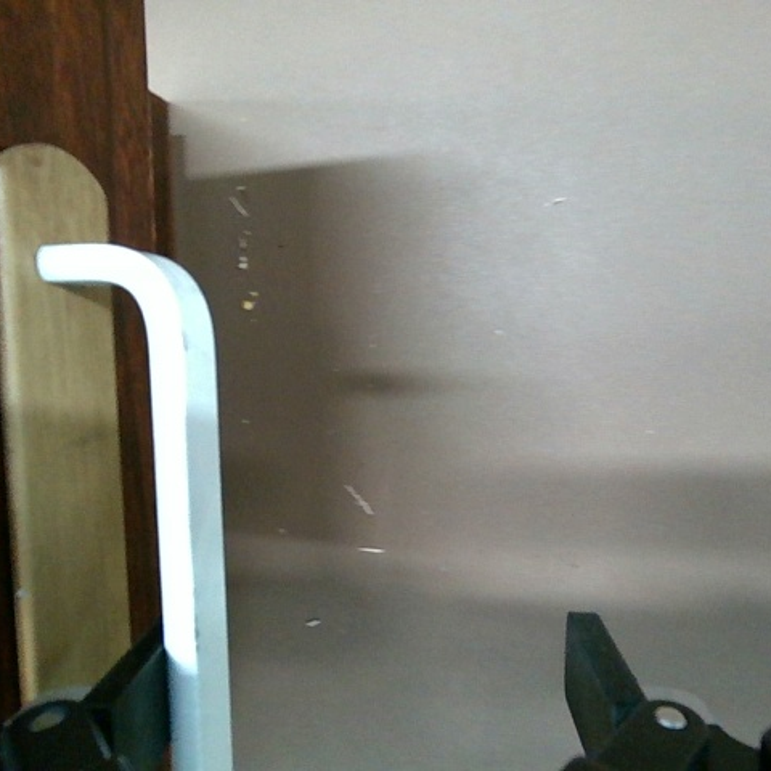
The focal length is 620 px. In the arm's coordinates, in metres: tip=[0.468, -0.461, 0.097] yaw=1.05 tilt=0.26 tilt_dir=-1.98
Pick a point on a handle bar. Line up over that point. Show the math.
Handle bar: pixel (187, 484)
Going straight down, the gripper lands at: (464, 510)
Error right in the picture ≈ -0.026 m
Error up in the picture ≈ 0.048 m
Picture right, in the arm's axes = (cos(yaw), sin(yaw)) = (cos(1.05), sin(1.05)) = (0.498, 0.867)
Picture up, in the arm's axes = (-sin(yaw), cos(yaw)) = (-0.867, 0.498)
Move = error right * picture right + error up * picture up = -0.026 * (0.498, 0.867) + 0.048 * (-0.867, 0.498) = (-0.055, 0.001) m
New position = tip + move = (0.468, -0.461) + (-0.055, 0.001) = (0.413, -0.460) m
Length of the move = sqrt((-0.055)^2 + 0.001^2) = 0.055 m
Lined up before the move (within 0.02 m)? 0.055 >= 0.02, so no
